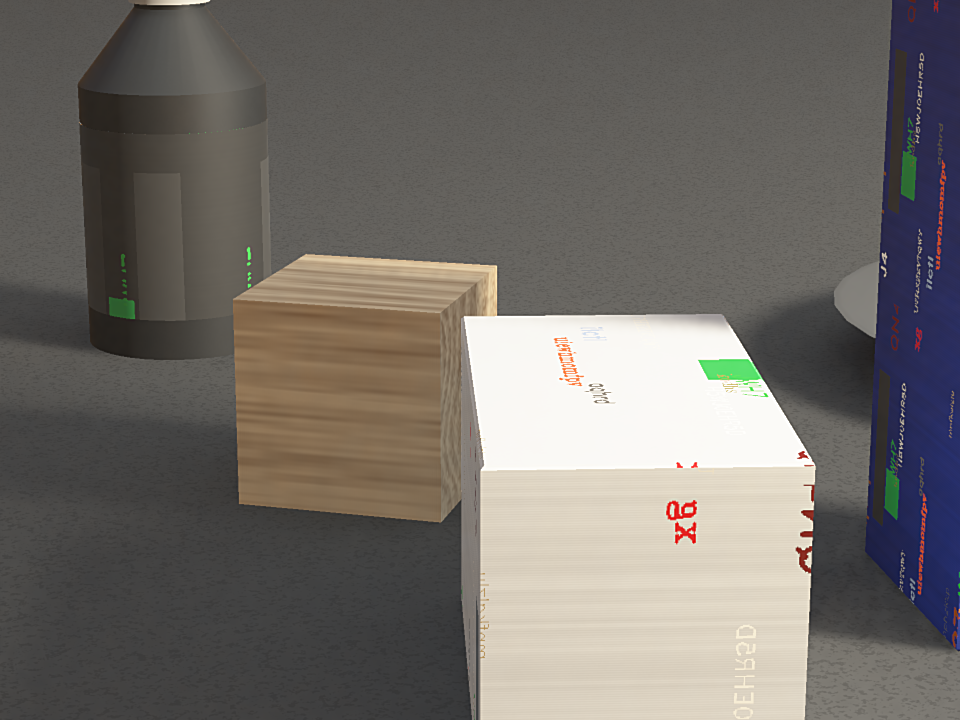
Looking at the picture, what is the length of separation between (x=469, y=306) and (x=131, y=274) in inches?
7.79

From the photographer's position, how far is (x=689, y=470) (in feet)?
1.429

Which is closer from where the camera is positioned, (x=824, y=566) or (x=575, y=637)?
(x=575, y=637)

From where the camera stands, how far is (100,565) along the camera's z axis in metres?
0.598

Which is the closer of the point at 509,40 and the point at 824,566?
the point at 824,566

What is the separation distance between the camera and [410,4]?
2002 millimetres

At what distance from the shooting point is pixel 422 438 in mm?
627

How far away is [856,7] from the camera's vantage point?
1.977m

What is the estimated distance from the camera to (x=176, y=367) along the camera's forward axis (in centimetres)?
79.5

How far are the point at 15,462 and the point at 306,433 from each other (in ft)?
0.356

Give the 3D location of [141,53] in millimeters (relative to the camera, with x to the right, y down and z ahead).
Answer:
(-122, -111, 786)

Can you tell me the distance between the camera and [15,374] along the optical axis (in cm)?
78.6

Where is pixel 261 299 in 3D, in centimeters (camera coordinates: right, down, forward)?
(-6.3, -1.8, 63.1)

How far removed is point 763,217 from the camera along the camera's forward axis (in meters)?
1.058

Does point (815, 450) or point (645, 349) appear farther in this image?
point (815, 450)

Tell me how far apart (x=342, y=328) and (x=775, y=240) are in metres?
0.424

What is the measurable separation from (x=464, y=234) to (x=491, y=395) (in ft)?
1.778
